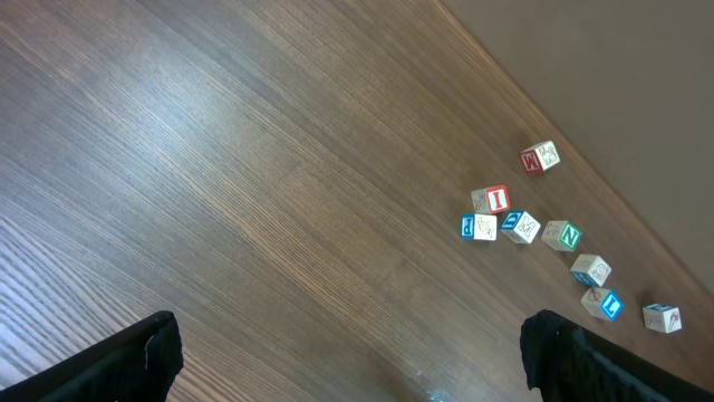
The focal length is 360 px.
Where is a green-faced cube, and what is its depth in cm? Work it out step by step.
Pixel: (561, 236)
Edges: (555, 249), (568, 221)
Apparent size = √((568 − 555)² + (249 − 221)²) = 31 px
Real size ≈ 4.0 cm
Distance = focal length × real size / apparent size = 360 × 4.0 / 31 = 46.5 cm
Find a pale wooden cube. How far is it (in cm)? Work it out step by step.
Pixel: (663, 318)
Edges: (660, 304), (664, 332)
Apparent size = √((664 − 660)² + (332 − 304)²) = 28 px
Real size ≈ 3.9 cm
Distance = focal length × real size / apparent size = 360 × 3.9 / 28 = 50.1 cm
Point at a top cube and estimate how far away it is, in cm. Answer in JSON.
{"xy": [539, 156], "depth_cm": 45.9}
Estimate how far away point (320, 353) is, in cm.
39.8
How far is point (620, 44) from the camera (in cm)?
37.5
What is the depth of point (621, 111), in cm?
43.3
